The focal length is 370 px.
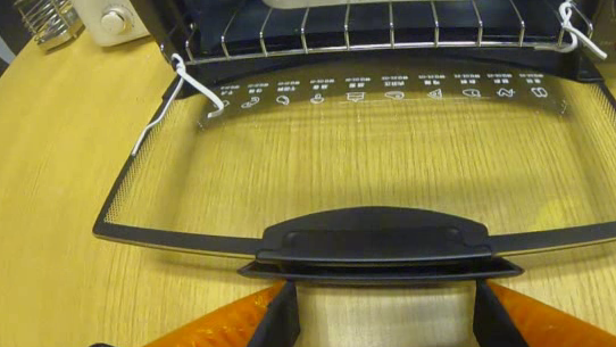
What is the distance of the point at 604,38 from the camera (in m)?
0.163

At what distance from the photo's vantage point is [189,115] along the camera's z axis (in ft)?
0.806

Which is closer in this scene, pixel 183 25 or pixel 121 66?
pixel 183 25

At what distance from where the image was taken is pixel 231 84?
243mm

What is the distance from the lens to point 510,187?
170 millimetres

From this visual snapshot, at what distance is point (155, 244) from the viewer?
0.162m

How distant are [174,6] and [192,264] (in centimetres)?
16.9

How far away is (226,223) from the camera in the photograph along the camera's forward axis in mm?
199

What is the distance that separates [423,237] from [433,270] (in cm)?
1.7

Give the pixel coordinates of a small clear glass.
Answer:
(49, 11)

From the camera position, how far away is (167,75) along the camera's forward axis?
29.1cm

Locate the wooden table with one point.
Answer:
(30,223)

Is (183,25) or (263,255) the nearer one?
(263,255)

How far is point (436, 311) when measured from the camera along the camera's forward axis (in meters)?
0.149

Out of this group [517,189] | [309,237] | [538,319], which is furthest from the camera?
[517,189]

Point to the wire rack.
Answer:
(359,27)

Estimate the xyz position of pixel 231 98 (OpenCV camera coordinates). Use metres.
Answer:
(-0.053, -0.056, 0.241)

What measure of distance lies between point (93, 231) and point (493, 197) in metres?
0.210

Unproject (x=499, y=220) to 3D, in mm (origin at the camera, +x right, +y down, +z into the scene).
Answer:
(92, 28, 163)

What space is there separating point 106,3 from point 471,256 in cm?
36.4
